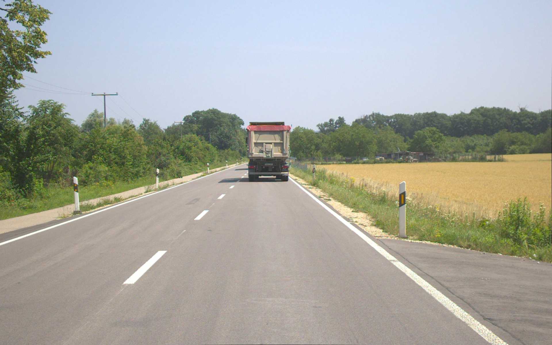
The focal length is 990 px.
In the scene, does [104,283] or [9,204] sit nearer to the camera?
[104,283]

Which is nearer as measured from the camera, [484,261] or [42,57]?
[484,261]

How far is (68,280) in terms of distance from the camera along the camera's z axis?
40.4 feet

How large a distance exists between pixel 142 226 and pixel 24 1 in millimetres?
19253

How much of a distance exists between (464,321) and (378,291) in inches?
80.2

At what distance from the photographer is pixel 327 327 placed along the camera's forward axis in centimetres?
882

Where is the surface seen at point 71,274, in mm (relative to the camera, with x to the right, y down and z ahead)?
(-2656, 1379, 12924)

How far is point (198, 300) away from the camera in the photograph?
10.4 m

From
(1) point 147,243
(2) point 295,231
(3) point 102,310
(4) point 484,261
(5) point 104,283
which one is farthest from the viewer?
(2) point 295,231

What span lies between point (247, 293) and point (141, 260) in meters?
3.88

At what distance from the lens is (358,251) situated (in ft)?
51.2

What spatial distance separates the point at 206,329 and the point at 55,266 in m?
6.07

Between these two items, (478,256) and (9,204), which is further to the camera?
(9,204)

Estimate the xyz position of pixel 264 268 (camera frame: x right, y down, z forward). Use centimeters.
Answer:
(-14, 133, 1333)

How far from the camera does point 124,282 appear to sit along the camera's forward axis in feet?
38.8

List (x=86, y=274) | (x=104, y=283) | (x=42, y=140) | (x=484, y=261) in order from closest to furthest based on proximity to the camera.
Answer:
(x=104, y=283) < (x=86, y=274) < (x=484, y=261) < (x=42, y=140)

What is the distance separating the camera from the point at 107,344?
7997 millimetres

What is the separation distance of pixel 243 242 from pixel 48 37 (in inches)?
852

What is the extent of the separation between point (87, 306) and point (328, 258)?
17.2 feet

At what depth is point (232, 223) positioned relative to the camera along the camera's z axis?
21961 millimetres

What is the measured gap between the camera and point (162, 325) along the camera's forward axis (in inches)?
348

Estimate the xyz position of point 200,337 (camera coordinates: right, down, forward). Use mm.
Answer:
(-612, 1393, 8209)

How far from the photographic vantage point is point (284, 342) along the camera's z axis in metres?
8.08
